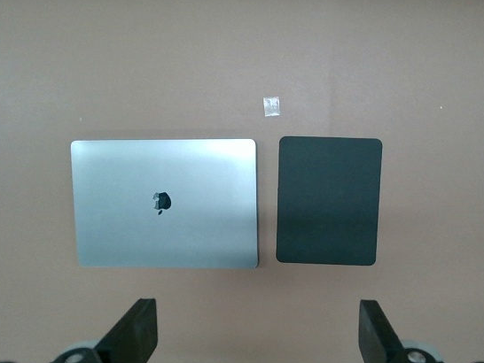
[request] If you stood beside the camera facing the same way as the lens, which side is the laptop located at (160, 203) on, right or left?
[reply] Left.
[request] Would tapping the laptop from the left move it closer to the middle of the image?
[reply] Yes.
